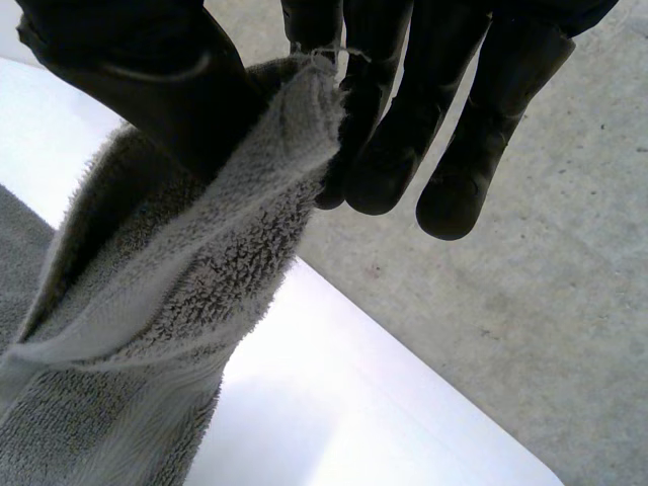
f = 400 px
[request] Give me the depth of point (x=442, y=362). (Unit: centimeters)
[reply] Point (x=442, y=362) sits about 67.0 cm away.
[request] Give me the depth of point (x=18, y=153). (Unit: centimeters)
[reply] Point (x=18, y=153) sits about 56.4 cm away.
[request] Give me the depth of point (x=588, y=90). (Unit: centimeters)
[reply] Point (x=588, y=90) sits about 55.5 cm away.
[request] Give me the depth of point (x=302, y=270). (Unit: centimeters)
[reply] Point (x=302, y=270) sits about 71.0 cm away.
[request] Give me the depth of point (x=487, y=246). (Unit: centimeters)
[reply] Point (x=487, y=246) sits about 62.7 cm away.
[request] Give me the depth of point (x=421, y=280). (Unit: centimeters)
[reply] Point (x=421, y=280) sits about 67.1 cm away.
